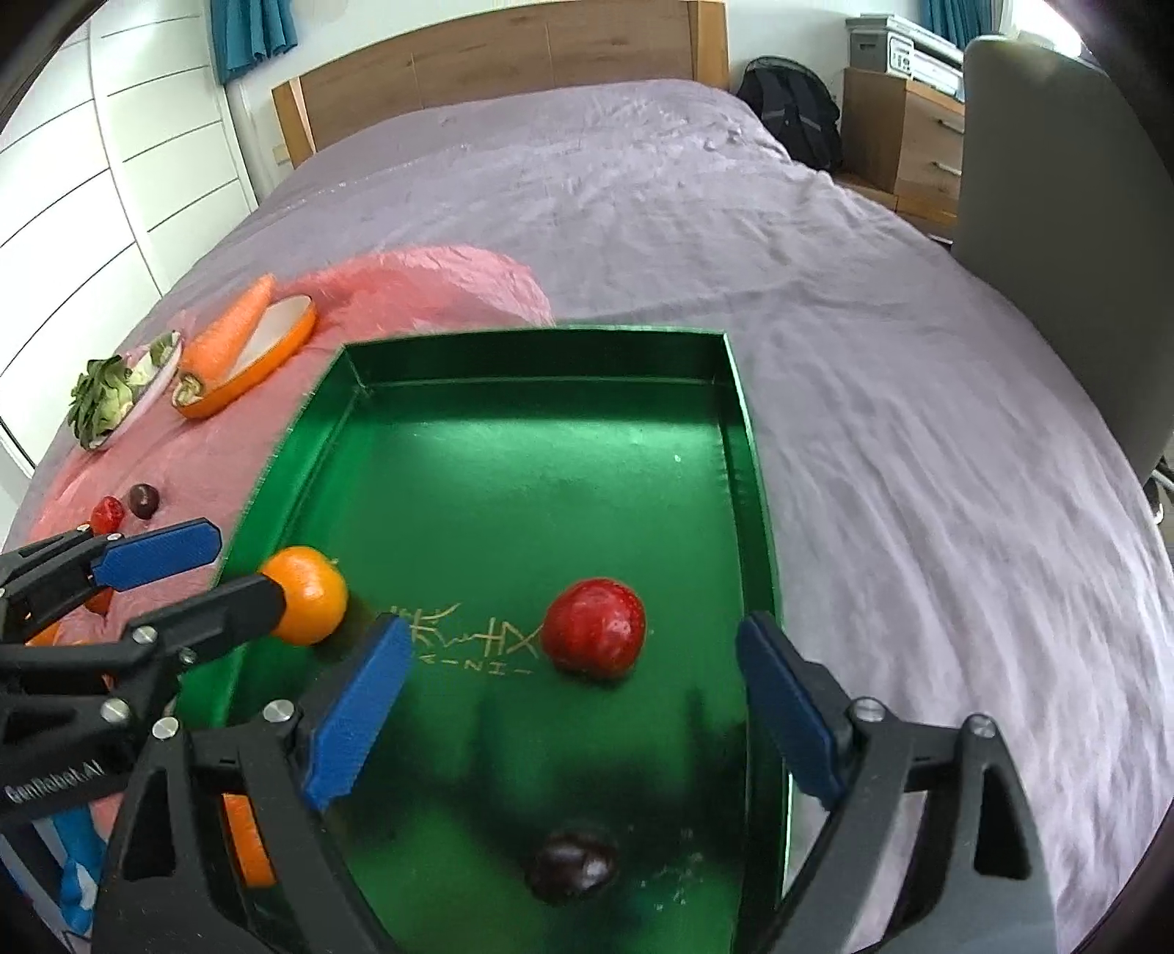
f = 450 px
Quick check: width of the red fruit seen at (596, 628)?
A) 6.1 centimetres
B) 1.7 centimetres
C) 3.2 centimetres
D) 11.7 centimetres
C
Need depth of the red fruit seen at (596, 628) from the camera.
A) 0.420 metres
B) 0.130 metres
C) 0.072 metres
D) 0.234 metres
B
